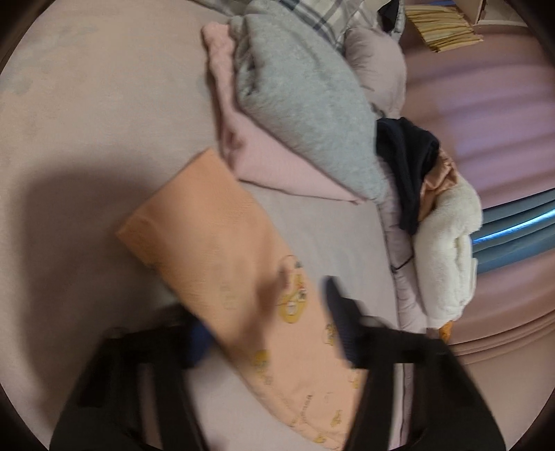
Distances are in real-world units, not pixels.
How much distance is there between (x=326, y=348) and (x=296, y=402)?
5.5 centimetres

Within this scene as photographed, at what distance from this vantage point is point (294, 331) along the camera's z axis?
13.3cm

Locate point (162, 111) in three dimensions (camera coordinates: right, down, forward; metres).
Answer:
(-0.065, -0.067, 0.096)

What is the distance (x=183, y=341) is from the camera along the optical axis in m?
0.07

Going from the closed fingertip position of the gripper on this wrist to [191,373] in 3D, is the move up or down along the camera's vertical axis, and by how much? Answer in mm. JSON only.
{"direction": "down", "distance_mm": 33}

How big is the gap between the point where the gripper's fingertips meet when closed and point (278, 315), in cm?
1.9

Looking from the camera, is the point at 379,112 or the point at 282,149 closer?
the point at 282,149

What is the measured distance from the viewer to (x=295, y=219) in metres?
0.17

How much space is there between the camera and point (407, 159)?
390mm

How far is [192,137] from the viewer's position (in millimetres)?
109

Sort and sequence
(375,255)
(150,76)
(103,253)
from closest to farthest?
(103,253)
(150,76)
(375,255)

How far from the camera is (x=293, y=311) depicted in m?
0.14

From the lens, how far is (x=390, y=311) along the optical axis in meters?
0.38

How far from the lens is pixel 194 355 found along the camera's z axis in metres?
0.07

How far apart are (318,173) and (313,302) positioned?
0.377ft

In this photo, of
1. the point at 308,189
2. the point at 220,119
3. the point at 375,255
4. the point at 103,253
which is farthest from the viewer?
the point at 375,255

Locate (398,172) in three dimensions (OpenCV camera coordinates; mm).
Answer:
(275, -128, 413)

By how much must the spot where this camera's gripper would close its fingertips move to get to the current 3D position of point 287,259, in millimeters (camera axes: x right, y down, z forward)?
(7, -15, 12)

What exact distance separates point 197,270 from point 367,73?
56.6 cm

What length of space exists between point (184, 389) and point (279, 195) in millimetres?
139

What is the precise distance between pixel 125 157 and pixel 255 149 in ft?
0.28

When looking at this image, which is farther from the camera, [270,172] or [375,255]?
[375,255]

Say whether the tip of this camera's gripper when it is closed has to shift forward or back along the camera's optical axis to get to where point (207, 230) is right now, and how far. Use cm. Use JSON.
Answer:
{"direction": "back", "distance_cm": 3.1}

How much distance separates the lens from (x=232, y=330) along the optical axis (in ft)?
0.32

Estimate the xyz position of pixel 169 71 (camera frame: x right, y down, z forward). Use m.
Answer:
(-0.072, -0.107, 0.101)

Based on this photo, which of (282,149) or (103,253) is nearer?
(103,253)

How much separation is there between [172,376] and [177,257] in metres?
0.05
